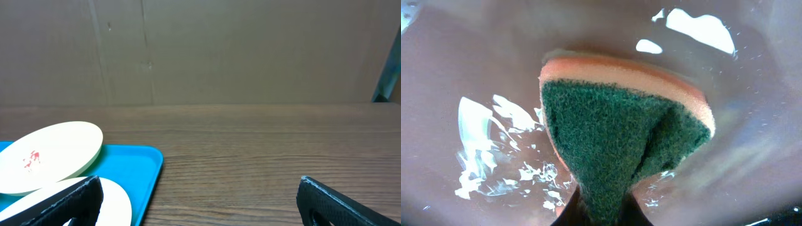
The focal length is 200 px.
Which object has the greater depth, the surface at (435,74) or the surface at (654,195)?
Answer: The surface at (654,195)
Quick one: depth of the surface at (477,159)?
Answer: 0.092 meters
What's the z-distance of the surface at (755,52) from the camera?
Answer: 0.065 meters
